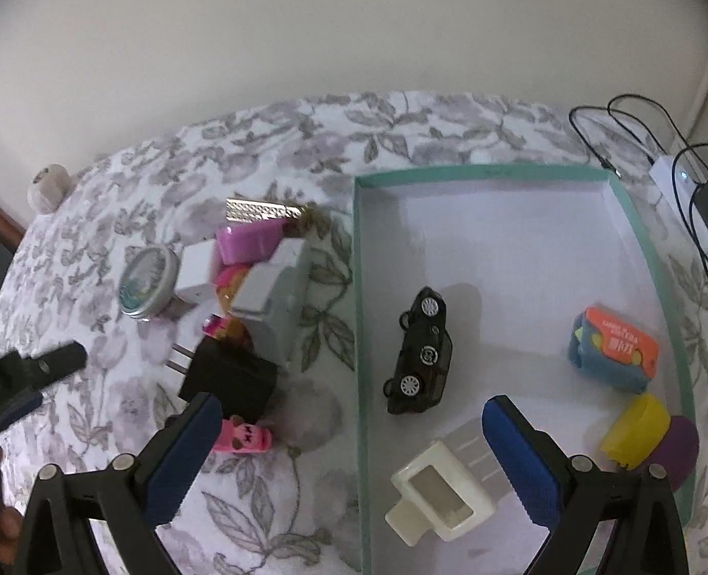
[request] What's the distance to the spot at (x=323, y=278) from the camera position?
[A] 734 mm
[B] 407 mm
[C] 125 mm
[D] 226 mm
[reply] [D] 226 mm
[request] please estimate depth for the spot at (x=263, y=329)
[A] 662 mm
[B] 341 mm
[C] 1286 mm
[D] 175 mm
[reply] [D] 175 mm
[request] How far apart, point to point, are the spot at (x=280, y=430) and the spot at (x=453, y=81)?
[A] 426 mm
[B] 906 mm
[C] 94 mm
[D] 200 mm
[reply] [A] 426 mm
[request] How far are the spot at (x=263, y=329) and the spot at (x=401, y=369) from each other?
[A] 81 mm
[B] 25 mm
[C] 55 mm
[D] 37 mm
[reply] [A] 81 mm
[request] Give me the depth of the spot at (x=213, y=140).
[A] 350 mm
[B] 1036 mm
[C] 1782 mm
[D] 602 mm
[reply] [A] 350 mm
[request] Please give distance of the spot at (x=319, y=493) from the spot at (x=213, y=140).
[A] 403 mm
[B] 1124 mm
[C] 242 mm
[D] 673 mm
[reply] [A] 403 mm
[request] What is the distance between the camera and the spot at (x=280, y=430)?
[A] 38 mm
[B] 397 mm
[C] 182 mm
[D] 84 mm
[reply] [C] 182 mm
